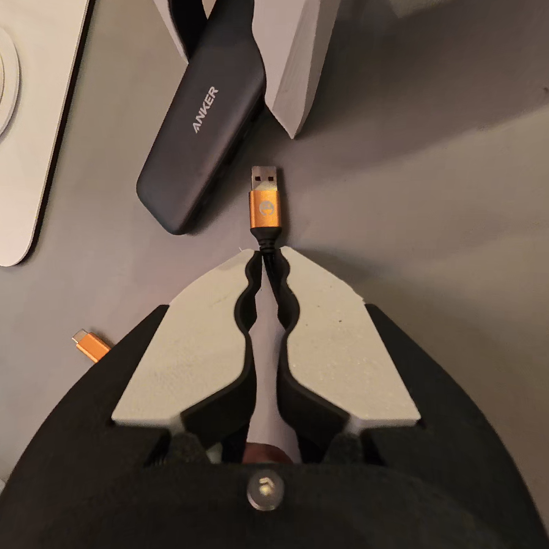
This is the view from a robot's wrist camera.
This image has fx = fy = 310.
**Question:** Could you estimate how far the orange USB-A plug @ <265, 202> is from the camera?
[1] 19.6 cm
[2] 14.0 cm
**Answer:** 2

**Question:** Distance of pixel <120, 95> from camera < 8 cm?
[1] Yes
[2] No
**Answer:** 2

**Question:** Depth-wise, which is further back, pixel <45, 150> or pixel <479, 316>?
[1] pixel <479, 316>
[2] pixel <45, 150>
**Answer:** 2

